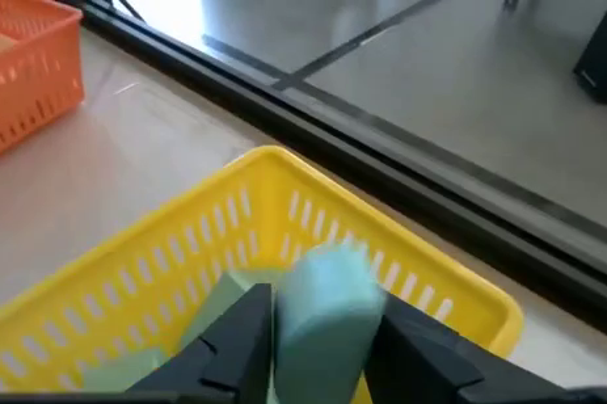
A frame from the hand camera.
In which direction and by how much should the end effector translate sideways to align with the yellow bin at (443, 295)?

right 4.3cm

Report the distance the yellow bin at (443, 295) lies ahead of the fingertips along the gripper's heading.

approx. 3.0cm

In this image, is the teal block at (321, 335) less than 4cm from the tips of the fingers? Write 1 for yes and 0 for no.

1

